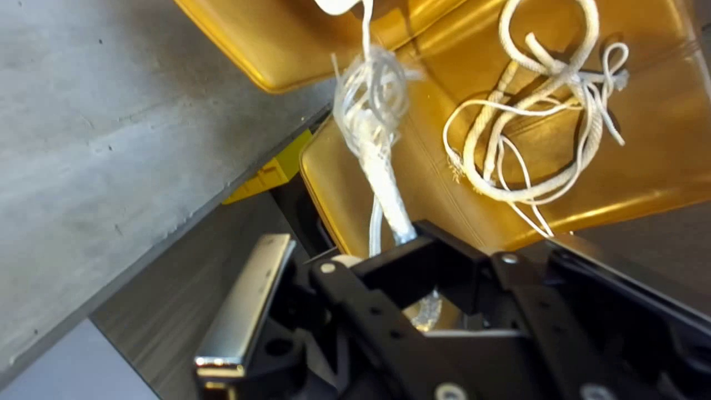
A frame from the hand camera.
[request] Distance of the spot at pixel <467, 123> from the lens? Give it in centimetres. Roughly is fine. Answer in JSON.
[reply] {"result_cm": 68}
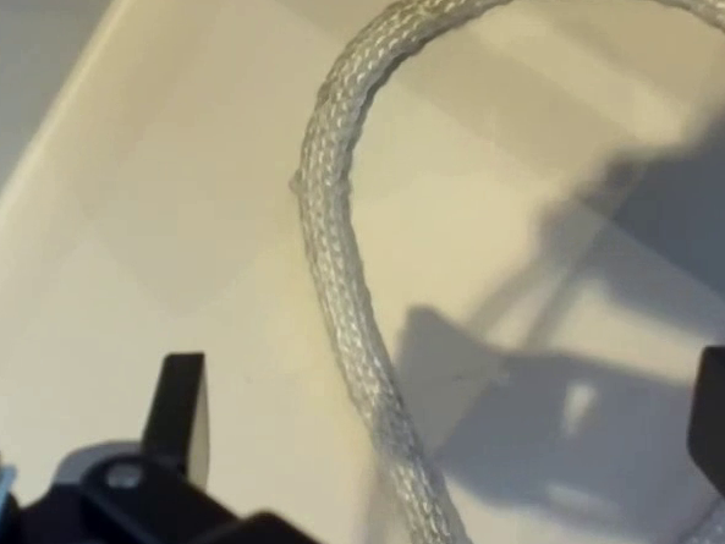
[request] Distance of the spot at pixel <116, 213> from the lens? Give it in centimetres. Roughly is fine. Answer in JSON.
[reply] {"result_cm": 32}
